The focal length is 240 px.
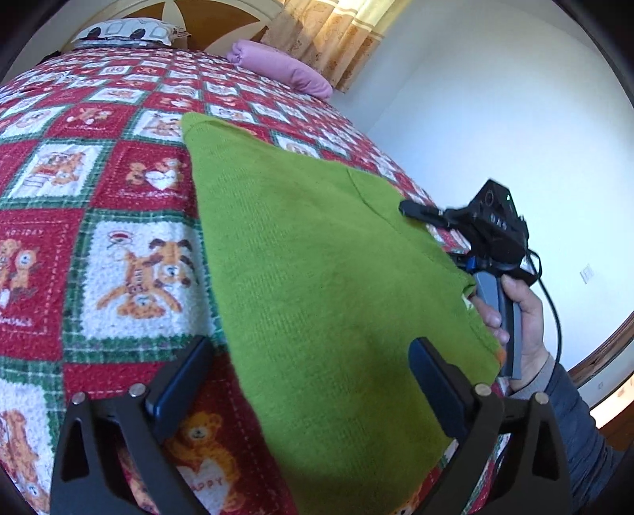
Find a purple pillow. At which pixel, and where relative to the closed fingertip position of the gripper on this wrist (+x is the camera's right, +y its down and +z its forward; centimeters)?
[284,67], offset (-12.0, -99.9, 71.1)

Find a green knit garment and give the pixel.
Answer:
(317, 268)

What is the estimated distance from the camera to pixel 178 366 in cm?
7.7

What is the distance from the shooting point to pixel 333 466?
7.2 centimetres

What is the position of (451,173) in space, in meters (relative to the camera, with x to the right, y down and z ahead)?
(0.955, -0.655, 1.336)

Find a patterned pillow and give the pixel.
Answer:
(126, 33)

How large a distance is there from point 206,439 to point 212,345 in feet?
0.143

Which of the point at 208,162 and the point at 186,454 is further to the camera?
the point at 208,162

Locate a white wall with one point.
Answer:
[495,118]

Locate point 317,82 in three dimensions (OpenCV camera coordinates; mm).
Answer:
(41, -970, 969)

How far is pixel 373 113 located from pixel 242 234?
2.227 m

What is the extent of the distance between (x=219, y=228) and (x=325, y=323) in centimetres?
7.1

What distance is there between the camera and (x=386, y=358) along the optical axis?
0.109 metres

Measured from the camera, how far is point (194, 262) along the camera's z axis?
0.123m

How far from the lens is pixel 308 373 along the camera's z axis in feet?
0.287

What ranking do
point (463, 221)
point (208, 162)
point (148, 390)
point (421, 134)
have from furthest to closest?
1. point (421, 134)
2. point (463, 221)
3. point (208, 162)
4. point (148, 390)

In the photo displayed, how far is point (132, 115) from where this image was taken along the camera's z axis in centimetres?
16.8

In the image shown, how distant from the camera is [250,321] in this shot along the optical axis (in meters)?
0.097

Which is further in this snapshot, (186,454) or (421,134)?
(421,134)

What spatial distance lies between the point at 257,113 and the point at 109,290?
38.1 cm

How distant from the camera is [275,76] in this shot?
0.854 m

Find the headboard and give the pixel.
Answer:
[221,20]
